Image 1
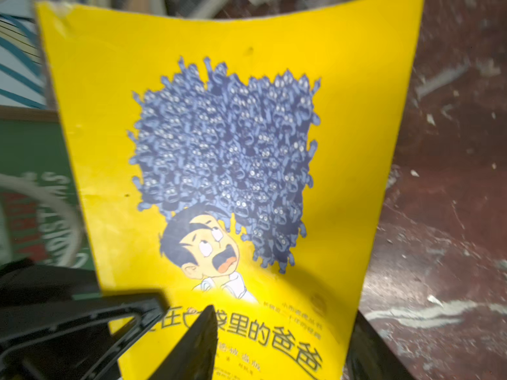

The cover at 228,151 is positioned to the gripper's left.
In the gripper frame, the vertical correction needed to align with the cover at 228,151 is 6 centimetres up.
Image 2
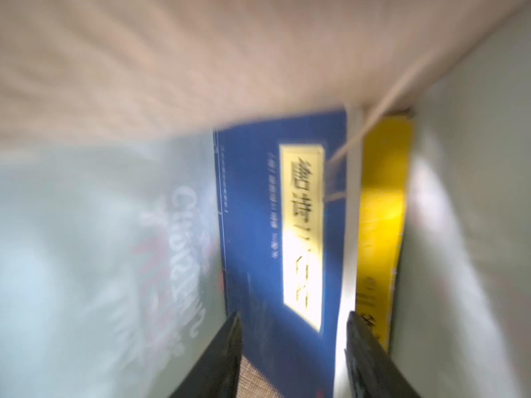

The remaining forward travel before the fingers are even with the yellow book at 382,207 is 7 centimetres.
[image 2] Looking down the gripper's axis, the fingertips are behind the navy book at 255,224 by 7 centimetres.
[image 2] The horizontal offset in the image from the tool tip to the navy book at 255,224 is 3 centimetres to the left.
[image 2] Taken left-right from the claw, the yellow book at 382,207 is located 6 centimetres to the right.
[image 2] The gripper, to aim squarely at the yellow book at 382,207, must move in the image up.
